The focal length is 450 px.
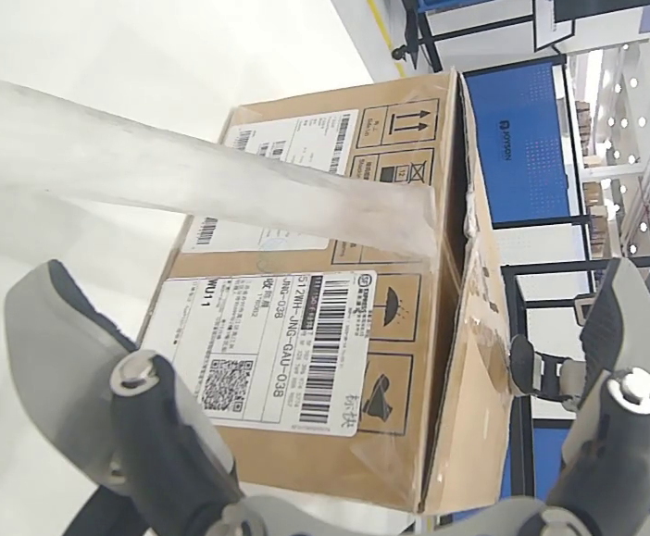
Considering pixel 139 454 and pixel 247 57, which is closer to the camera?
pixel 139 454

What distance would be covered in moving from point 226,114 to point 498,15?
3674 millimetres

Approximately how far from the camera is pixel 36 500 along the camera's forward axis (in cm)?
20.1

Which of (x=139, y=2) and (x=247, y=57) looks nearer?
(x=139, y=2)

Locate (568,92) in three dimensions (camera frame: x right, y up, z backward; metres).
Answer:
(1.999, 1.460, -3.335)

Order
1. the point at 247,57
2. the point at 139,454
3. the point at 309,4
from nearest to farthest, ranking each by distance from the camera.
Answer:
the point at 139,454 < the point at 247,57 < the point at 309,4

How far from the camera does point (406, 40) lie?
288.6cm

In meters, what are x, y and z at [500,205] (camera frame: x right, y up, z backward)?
(1.373, 0.486, -3.324)

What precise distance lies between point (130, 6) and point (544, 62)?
4.152 metres

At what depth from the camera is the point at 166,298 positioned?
0.261 metres

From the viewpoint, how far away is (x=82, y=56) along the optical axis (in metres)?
0.225

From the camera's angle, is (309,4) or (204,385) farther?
(309,4)

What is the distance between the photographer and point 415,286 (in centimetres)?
20.0

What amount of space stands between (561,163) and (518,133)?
0.455m

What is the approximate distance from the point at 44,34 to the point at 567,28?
3520mm

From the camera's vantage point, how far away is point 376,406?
18.4cm

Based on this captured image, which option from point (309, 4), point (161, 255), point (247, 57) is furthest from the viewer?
point (309, 4)

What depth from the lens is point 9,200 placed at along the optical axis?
19.5 cm

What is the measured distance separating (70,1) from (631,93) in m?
6.114

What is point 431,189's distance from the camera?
211 millimetres

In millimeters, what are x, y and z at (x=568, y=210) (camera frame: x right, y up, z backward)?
(1819, 426, -3074)

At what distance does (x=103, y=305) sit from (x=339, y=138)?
0.504 feet

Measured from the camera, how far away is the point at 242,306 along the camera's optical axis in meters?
0.236
